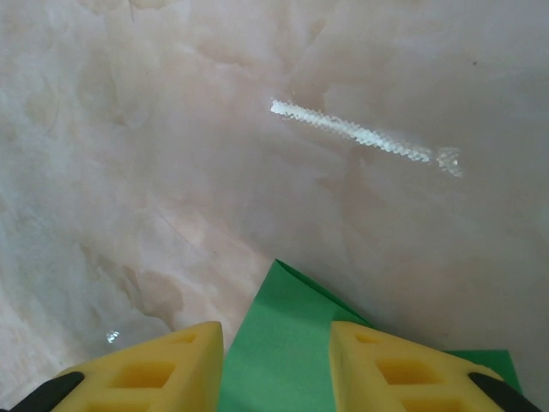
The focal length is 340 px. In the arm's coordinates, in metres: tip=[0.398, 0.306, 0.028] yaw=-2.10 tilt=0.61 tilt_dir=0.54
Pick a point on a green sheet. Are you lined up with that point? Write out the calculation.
Green sheet: at (277, 365)
Spot straight below the gripper: (304, 312)
Offset right in the image ≈ -0.010 m
Offset up in the image ≈ -0.023 m
Image right, in the arm's axes = (cos(yaw), sin(yaw)) = (cos(-2.10), sin(-2.10)) = (-0.505, -0.863)
Image up, in the arm's axes = (-sin(yaw), cos(yaw)) = (0.863, -0.505)
Move = offset right · image right + offset up · image up = -0.010 · (-0.505, -0.863) + (-0.023) · (0.863, -0.505) = (-0.015, 0.020) m
Goal = tip + move = (0.398, 0.306) + (-0.015, 0.020) = (0.383, 0.326) m
Length of the move = √((-0.015)² + 0.020²) = 0.025 m
Lined up (within 0.02 m)? 0.025 ≥ 0.02, so no
